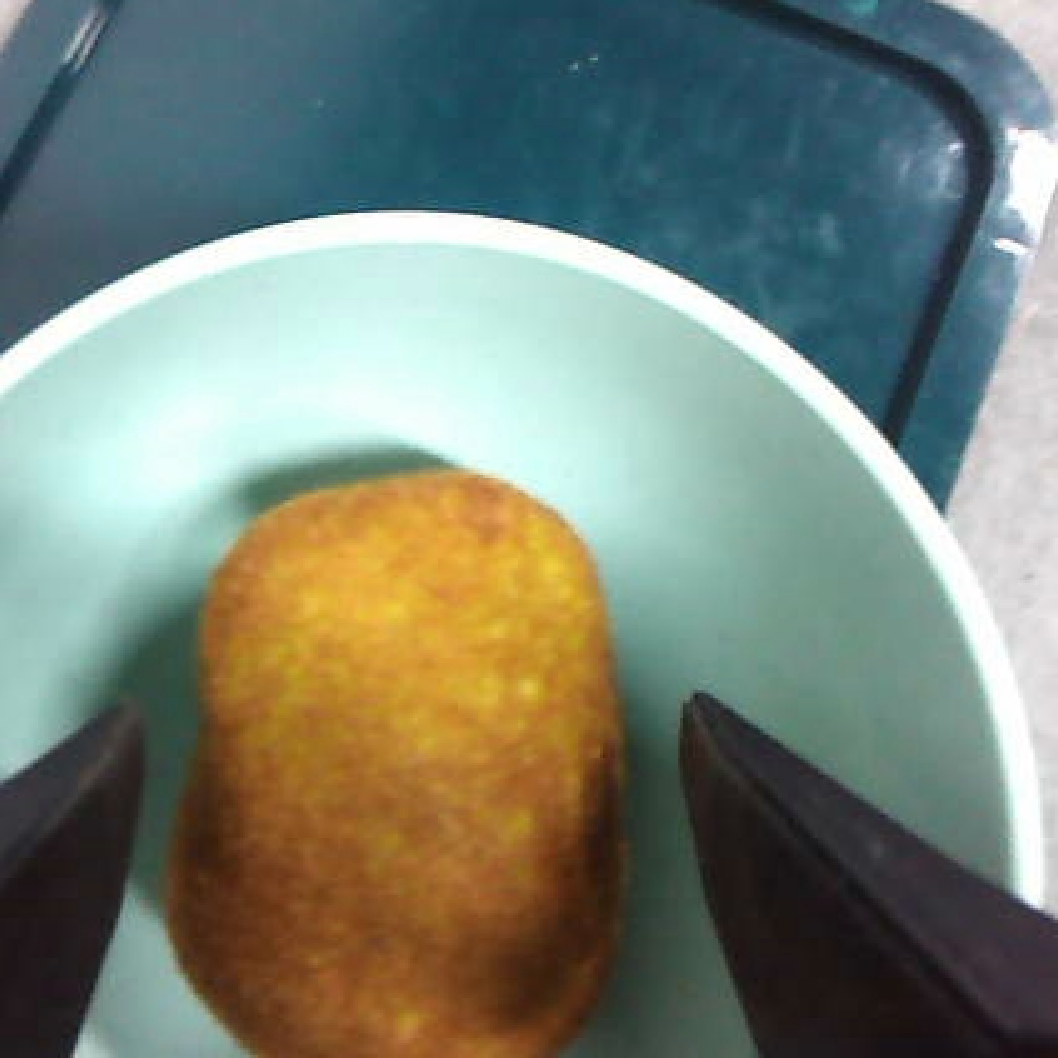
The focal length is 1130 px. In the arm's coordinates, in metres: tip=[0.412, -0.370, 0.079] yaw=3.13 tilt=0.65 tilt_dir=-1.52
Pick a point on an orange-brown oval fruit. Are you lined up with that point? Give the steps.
Orange-brown oval fruit: pixel (406, 761)
Going straight down, the gripper lands at: (426, 732)
Gap right in the picture ≈ -0.002 m
Gap up in the picture ≈ -0.003 m
Picture right, in the arm's axes = (cos(yaw), sin(yaw)) = (cos(3.13), sin(3.13)) = (-1.000, 0.012)
Picture up, in the arm's axes = (-sin(yaw), cos(yaw)) = (-0.012, -1.000)
Move = gap right * picture right + gap up * picture up = -0.002 * (-1.000, 0.012) + (-0.003) * (-0.012, -1.000) = (0.002, 0.003) m
Goal = tip + move = (0.412, -0.370) + (0.002, 0.003) = (0.414, -0.367) m
Length of the move = sqrt(0.002^2 + 0.003^2) = 0.004 m
Lined up (within 0.02 m)? 0.004 < 0.02, so yes
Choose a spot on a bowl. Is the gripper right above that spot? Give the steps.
Bowl: pixel (801, 559)
Going straight down, the gripper lands at: (426, 732)
Gap right in the picture ≈ 0.043 m
Gap up in the picture ≈ 0.019 m
Picture right, in the arm's axes = (cos(yaw), sin(yaw)) = (cos(3.13), sin(3.13)) = (-1.000, 0.012)
Picture up, in the arm's axes = (-sin(yaw), cos(yaw)) = (-0.012, -1.000)
Move = gap right * picture right + gap up * picture up = 0.043 * (-1.000, 0.012) + 0.019 * (-0.012, -1.000) = (-0.043, -0.018) m
Goal = tip + move = (0.412, -0.370) + (-0.043, -0.018) = (0.369, -0.388) m
Length of the move = sqrt((-0.043)^2 + (-0.018)^2) = 0.047 m
Lined up (within 0.02 m)? 0.047 >= 0.02, so no
